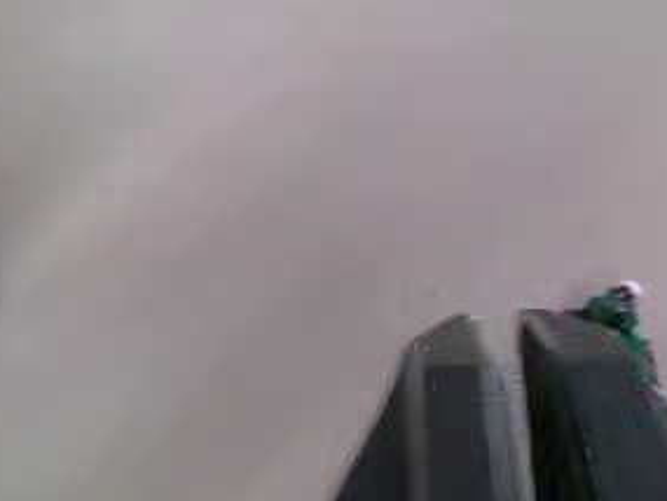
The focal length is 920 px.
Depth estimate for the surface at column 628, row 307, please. 6.2 in or so.
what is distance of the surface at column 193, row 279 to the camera Its depth is about 6.8 in.
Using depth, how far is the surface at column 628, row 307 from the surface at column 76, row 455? The distance is about 3.8 in.
